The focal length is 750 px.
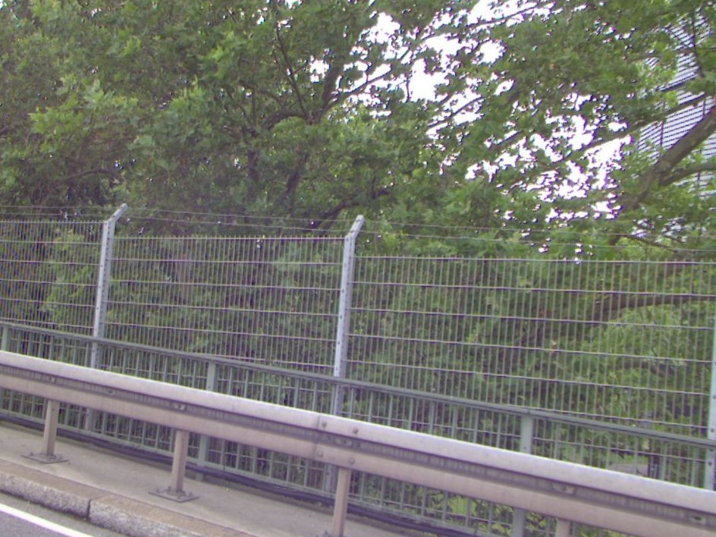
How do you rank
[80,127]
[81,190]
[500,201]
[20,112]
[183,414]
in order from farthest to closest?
[81,190] > [20,112] > [80,127] > [500,201] > [183,414]

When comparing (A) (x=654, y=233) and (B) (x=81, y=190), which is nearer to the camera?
(A) (x=654, y=233)

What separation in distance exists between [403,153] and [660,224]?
2559 millimetres

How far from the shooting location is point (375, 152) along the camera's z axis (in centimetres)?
744

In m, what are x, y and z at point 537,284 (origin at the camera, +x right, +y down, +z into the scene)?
(1.33, 0.13, 6.07)

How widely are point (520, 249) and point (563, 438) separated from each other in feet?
6.02

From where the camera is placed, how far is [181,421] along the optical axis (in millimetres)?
5294

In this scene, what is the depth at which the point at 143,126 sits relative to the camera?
7894 millimetres

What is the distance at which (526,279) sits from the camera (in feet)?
19.6

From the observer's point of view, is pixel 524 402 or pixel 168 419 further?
pixel 524 402

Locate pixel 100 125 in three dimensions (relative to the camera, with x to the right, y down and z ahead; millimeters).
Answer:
(-2605, -1408, 7349)

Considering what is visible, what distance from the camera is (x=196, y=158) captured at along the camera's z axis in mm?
8016

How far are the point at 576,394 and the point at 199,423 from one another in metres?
3.02

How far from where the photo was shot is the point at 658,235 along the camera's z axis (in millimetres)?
7754

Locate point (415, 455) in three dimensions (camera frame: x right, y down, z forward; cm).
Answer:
(34, 113, 476)

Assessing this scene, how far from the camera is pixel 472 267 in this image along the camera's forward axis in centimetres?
671

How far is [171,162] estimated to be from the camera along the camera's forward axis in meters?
7.54

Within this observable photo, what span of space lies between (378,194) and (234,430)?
15.4 ft

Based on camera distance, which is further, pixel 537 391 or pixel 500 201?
pixel 500 201

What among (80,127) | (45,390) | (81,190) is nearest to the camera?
(45,390)

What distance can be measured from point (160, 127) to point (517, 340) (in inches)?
154

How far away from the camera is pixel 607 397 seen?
20.5ft

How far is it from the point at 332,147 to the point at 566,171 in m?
2.39
